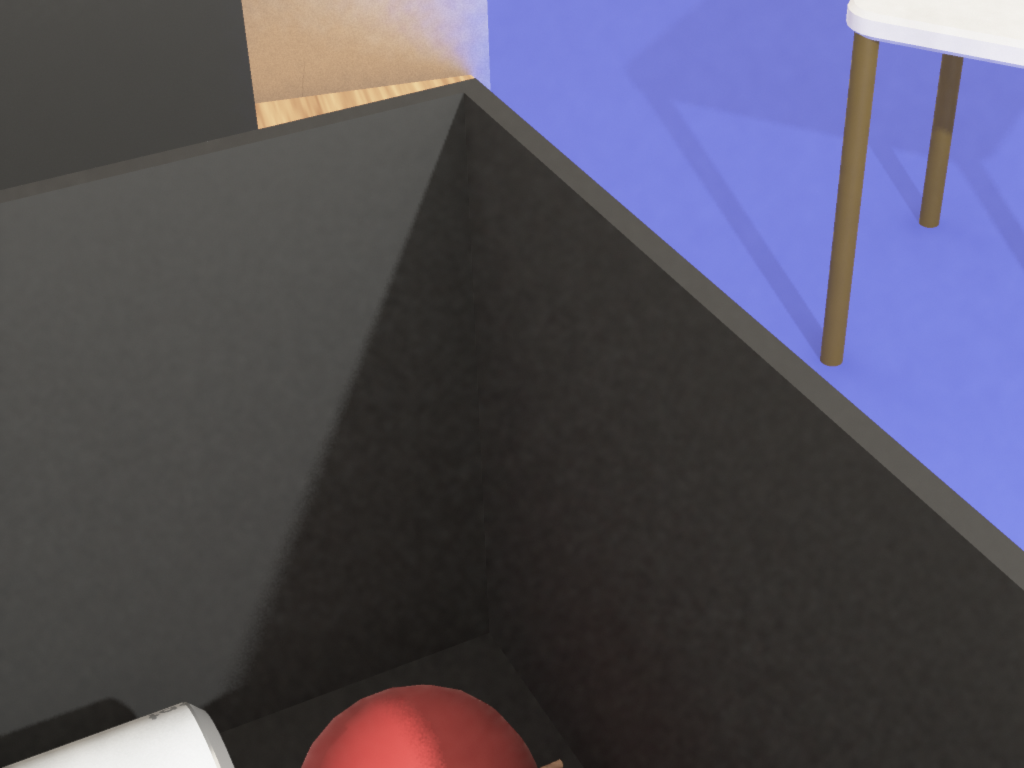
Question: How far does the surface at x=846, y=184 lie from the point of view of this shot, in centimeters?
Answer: I'd estimate 182 cm.

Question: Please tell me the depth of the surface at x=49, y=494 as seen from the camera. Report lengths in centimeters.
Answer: Its depth is about 47 cm.

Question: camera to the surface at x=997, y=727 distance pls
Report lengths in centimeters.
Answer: Maybe 31 cm.

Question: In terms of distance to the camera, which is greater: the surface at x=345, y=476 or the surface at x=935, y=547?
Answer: It's the surface at x=345, y=476.

